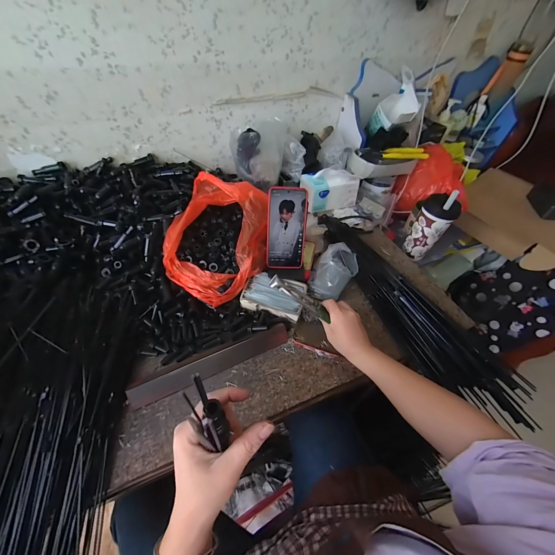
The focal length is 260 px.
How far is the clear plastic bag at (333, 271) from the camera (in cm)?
59.6
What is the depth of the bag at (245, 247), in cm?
54.6
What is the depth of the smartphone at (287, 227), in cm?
54.0
